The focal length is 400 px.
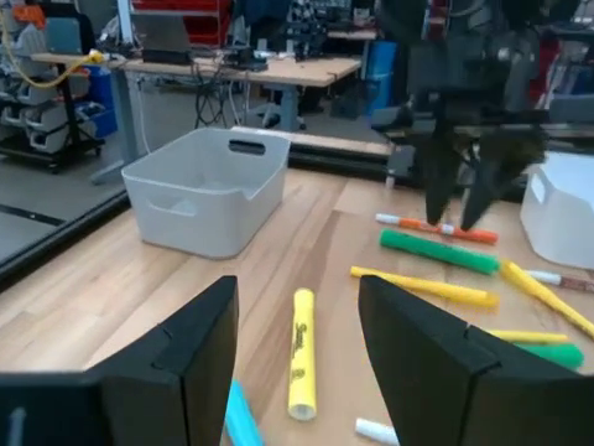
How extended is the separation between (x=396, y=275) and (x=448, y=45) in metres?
0.210

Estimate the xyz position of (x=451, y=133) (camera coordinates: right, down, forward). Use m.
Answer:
(0.128, -0.075, 0.345)

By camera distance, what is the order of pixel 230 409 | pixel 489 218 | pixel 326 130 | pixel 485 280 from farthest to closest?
1. pixel 326 130
2. pixel 489 218
3. pixel 485 280
4. pixel 230 409

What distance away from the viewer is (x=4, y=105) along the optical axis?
102.22 inches

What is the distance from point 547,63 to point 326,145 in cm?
361.0

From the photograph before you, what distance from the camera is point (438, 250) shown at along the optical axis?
1.425ft

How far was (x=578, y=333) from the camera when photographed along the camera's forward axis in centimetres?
35.5

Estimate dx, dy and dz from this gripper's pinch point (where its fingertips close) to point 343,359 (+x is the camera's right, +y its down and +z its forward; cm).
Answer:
(3.4, 8.6, 20.4)

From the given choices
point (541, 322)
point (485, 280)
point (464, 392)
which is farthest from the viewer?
point (485, 280)

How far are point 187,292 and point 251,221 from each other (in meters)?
0.112

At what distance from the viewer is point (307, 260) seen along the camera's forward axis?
430 mm

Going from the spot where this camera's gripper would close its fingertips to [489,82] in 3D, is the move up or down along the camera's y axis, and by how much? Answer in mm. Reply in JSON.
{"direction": "up", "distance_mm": 121}

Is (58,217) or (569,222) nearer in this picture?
(569,222)

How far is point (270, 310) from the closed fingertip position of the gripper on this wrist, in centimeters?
25.5

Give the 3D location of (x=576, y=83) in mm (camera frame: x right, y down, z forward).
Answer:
(2237, -1120, 3395)

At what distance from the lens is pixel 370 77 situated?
119.20 inches

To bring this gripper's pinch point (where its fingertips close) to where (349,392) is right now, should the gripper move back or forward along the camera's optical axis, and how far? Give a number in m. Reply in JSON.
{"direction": "forward", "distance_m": 0.177}

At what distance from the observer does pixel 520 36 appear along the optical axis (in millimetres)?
313

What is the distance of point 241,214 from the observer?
1.346ft

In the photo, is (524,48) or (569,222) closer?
(524,48)

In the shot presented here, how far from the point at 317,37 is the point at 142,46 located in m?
1.008

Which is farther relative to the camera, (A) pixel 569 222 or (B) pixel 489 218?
(B) pixel 489 218

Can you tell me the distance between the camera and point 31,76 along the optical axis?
236.2 centimetres

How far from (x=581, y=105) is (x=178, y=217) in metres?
0.338

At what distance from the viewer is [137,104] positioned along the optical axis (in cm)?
293.0

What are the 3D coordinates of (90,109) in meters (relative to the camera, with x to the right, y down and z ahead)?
(-1.601, -0.879, 2.987)

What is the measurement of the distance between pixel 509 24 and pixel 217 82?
1.793 metres
